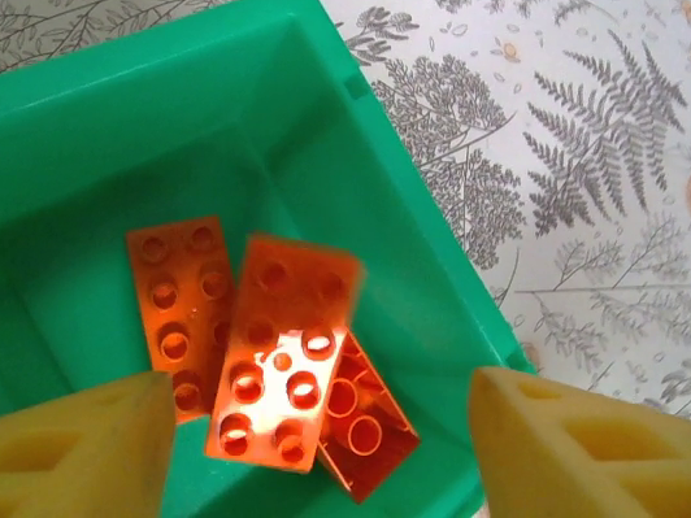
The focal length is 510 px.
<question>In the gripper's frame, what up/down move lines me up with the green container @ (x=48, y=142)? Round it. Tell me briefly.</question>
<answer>It's 3 centimetres up.</answer>
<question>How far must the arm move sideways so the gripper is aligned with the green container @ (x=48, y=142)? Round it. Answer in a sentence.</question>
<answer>Measured sideways from the fingers, the position of the green container @ (x=48, y=142) is 7 centimetres to the left.</answer>
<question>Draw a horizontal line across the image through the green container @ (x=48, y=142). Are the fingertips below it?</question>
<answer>Yes.</answer>
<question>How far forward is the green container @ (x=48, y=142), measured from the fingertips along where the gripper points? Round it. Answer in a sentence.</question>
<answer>The axial distance from the jaws to the green container @ (x=48, y=142) is 5 centimetres.</answer>
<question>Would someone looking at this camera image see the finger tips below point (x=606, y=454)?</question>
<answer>No.</answer>
